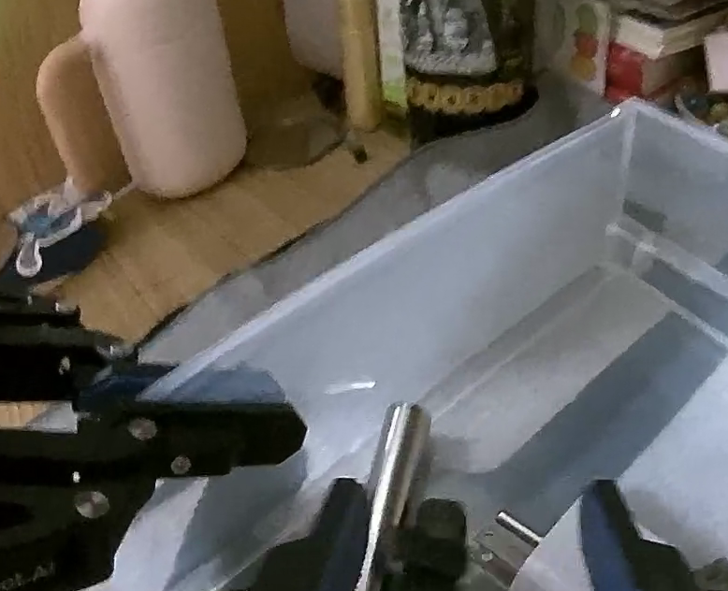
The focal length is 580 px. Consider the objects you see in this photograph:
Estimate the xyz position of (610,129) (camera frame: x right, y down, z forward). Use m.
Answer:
(0.090, -0.065, 0.197)

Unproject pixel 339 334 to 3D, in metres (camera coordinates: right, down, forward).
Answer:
(-0.007, 0.011, 0.167)

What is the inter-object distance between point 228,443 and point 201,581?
72 mm

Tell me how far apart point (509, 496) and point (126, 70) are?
297mm

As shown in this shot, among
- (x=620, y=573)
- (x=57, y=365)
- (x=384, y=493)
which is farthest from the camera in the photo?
(x=384, y=493)

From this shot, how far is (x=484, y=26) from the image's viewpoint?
0.253 meters

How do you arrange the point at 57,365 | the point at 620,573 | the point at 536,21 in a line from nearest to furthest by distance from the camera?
1. the point at 620,573
2. the point at 57,365
3. the point at 536,21

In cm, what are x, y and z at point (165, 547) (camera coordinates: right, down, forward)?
(-7.4, 8.6, 18.3)

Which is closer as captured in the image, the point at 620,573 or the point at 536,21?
the point at 620,573

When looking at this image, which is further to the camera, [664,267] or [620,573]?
[664,267]

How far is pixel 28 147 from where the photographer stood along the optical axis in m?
0.330

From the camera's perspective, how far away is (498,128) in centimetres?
28.6

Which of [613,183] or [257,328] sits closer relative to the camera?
[257,328]

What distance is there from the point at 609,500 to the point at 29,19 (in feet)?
1.276

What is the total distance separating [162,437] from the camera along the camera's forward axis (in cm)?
12.3

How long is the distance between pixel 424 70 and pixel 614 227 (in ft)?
0.412

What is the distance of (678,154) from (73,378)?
216mm

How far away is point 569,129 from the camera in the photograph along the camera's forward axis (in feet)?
0.992

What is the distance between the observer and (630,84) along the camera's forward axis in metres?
0.279

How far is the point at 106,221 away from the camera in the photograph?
35.0cm

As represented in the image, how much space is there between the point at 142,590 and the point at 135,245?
0.219 metres

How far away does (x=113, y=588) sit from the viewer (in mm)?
173

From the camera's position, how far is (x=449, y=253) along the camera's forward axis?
0.179m
